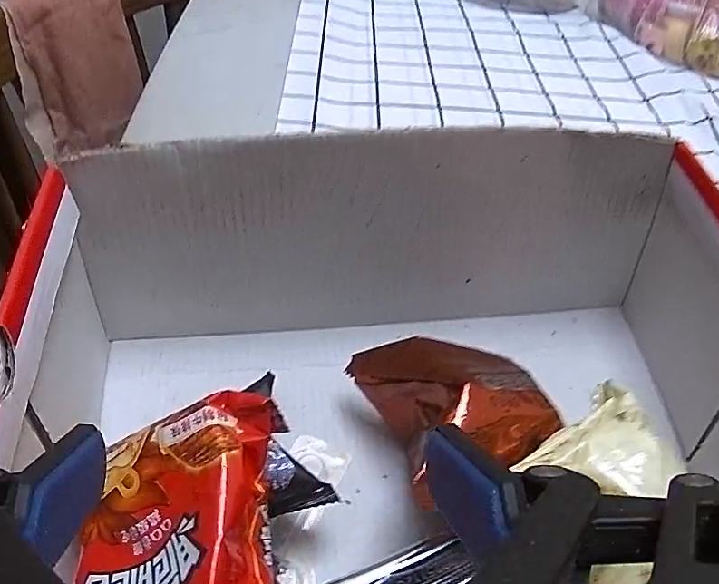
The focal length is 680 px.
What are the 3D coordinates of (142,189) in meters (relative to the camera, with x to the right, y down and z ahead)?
(-0.090, -0.043, 0.272)

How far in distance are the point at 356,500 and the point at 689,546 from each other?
0.213 m

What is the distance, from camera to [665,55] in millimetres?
601

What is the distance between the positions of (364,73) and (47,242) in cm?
37.6

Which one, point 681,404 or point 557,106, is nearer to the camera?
point 681,404

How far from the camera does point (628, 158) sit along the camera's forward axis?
0.948ft

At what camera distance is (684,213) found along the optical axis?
0.930ft

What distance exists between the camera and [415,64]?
0.562m

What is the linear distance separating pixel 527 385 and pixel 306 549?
0.107 metres

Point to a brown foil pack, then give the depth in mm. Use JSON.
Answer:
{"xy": [466, 395], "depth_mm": 234}

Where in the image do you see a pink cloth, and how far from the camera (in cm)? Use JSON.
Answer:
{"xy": [65, 52], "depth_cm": 68.1}

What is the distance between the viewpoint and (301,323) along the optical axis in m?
0.335

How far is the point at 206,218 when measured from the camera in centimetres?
28.6

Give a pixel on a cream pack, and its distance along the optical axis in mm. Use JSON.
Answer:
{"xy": [610, 442], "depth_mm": 199}

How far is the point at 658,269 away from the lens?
1.029ft

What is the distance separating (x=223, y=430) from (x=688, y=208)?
0.221m

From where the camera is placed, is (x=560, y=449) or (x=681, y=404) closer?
(x=560, y=449)

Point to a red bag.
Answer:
(176, 530)

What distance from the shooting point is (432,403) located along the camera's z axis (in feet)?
0.817

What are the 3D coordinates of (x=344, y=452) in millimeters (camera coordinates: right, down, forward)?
(-5, 70, 291)

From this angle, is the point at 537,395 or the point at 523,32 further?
the point at 523,32
